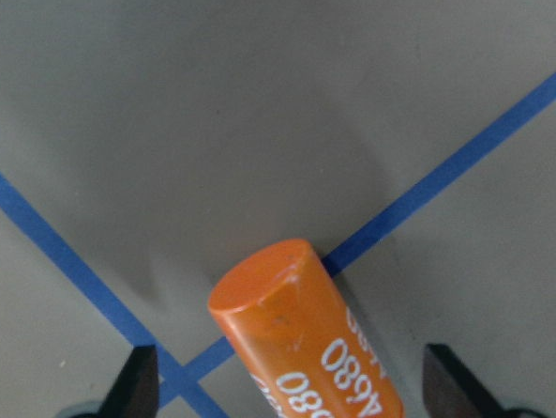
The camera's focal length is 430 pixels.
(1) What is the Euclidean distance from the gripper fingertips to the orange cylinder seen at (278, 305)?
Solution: 2.7 cm.
